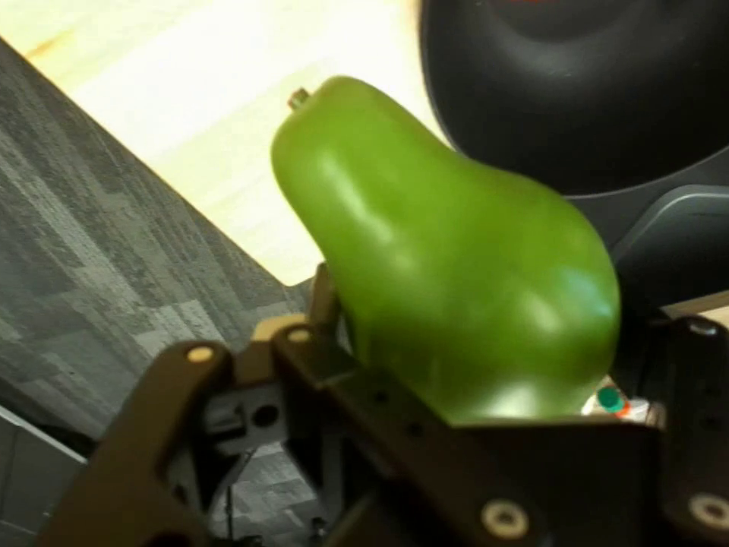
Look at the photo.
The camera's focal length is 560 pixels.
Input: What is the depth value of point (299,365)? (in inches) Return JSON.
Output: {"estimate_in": 4}
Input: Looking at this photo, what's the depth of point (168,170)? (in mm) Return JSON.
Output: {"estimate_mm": 275}
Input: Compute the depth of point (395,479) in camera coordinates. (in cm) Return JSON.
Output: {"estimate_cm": 8}
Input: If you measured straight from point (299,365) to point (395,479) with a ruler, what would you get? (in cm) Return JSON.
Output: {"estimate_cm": 3}
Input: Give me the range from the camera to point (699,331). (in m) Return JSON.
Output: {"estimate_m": 0.11}
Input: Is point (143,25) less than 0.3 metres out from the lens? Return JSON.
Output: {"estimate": true}
